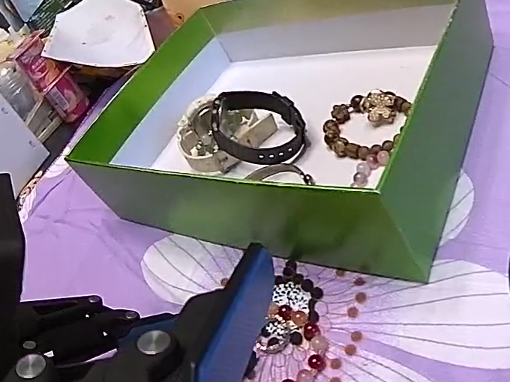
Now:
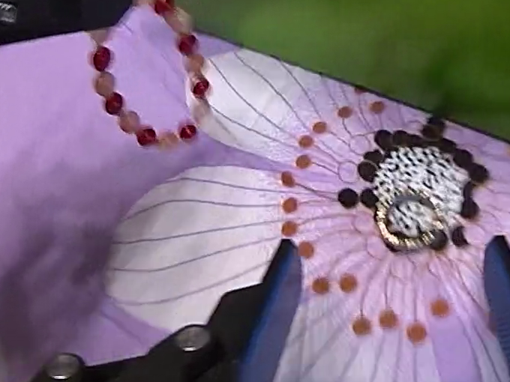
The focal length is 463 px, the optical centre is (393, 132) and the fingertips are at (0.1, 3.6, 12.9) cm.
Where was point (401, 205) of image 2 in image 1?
[274, 322]
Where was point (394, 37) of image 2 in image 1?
[259, 215]
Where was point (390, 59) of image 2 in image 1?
[260, 229]
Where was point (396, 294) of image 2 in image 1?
[277, 375]
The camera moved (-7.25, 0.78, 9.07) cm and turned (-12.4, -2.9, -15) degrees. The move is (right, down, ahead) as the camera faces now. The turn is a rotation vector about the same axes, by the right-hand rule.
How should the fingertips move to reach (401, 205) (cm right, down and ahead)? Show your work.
In image 1: (274, 322)
Lens distortion: too large to triangulate
Depth by eye ≈ 15.6 cm
Right of the camera = (x − centre x) × depth ÷ focal length = (401 − 393) × 15.6 ÷ 463 = 0.3 cm
Down from the camera = (y − centre y) × depth ÷ focal length = (205 − 132) × 15.6 ÷ 463 = 2.5 cm
Offset = (right, down, depth) − fingertips = (0.3, 2.5, 15.6) − (0.1, 3.6, 12.9) = (0.2, -1.1, 2.7) cm
Between the fingers? no
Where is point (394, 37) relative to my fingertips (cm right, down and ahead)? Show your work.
In image 1: (259, 215)
Lens distortion: too large to triangulate
Depth by eye ≈ 15.3 cm
Right of the camera = (x − centre x) × depth ÷ focal length = (394 − 393) × 15.3 ÷ 463 = 0.0 cm
Down from the camera = (y − centre y) × depth ÷ focal length = (37 − 132) × 15.3 ÷ 463 = -3.1 cm
Offset = (right, down, depth) − fingertips = (0.0, -3.1, 15.3) − (0.1, 3.6, 12.9) = (-0.1, -6.7, 2.4) cm
Between the fingers? no
